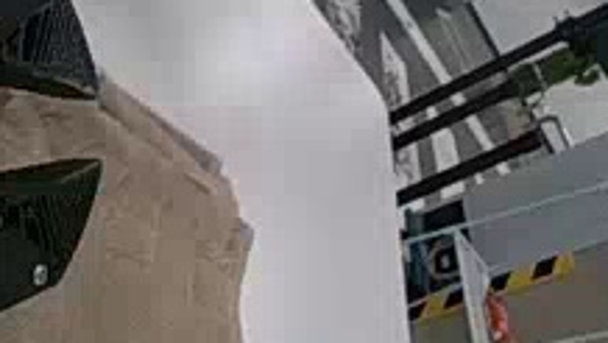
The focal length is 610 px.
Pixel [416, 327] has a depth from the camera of two thousand five hundred sixty-five millimetres.
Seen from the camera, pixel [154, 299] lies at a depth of three hundred thirty-five millimetres.
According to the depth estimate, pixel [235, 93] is five hundred thirty-seven millimetres from the camera.
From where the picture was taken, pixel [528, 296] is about two thousand three hundred sixty-nine millimetres away.
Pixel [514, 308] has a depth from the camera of two thousand three hundred seventy-two millimetres.
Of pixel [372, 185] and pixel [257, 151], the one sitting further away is pixel [372, 185].
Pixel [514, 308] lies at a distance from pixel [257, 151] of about two thousand one hundred two millimetres.
